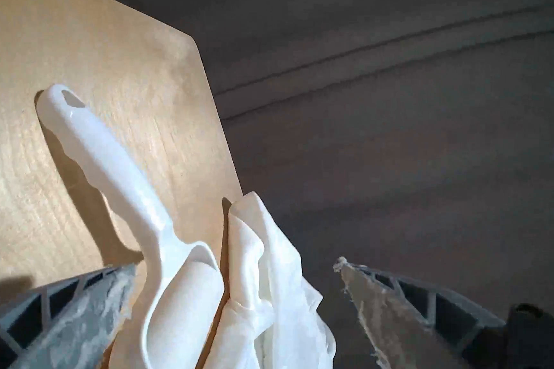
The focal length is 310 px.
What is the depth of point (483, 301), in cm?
103.9
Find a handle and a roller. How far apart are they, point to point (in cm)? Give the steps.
Handle: at (87, 142), depth ≈ 16.0 cm
Roller: at (159, 345), depth ≈ 16.7 cm
Gap across the image ≈ 11.8 cm
Depth gap = 16.7 − 16.0 = 0.7 cm
Total distance = √(gap across the image² + depth gap²) = √(11.8² + 0.7²) = 11.8 cm
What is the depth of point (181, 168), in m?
0.319
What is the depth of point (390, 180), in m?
1.012
